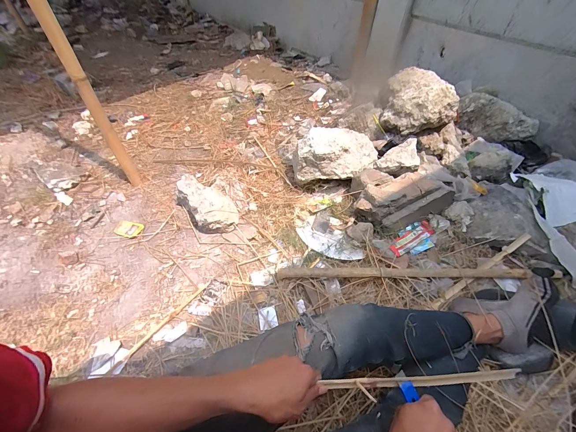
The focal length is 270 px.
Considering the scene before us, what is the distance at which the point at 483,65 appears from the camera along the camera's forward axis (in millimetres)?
1316

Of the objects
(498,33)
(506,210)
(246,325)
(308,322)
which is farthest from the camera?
(498,33)

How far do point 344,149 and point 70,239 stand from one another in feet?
3.66

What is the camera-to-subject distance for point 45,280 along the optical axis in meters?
0.92

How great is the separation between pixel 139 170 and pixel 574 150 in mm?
1934

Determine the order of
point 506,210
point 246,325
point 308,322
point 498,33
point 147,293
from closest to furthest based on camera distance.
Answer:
1. point 308,322
2. point 246,325
3. point 147,293
4. point 506,210
5. point 498,33

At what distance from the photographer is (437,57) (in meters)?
1.45

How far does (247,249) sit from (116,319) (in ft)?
1.53

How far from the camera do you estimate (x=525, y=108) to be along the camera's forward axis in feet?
4.03

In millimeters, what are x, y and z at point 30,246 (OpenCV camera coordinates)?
(-935, 110, 988)

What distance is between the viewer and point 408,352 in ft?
1.93

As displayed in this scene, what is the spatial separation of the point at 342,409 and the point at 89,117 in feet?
5.80

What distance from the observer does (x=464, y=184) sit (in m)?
1.05

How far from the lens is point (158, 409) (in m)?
0.33

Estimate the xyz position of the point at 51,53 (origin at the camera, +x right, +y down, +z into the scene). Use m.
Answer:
(-1.668, -1.147, 1.920)

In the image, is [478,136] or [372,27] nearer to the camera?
[478,136]

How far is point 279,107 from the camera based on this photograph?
5.396ft

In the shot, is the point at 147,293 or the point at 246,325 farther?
the point at 147,293

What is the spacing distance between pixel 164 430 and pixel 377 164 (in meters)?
1.09

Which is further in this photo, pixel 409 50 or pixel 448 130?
pixel 409 50

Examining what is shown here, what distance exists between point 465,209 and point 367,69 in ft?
3.90

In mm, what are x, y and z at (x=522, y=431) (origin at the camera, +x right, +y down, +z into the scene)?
(539, 494, 623)

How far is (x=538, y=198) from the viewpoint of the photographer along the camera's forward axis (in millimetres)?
1038
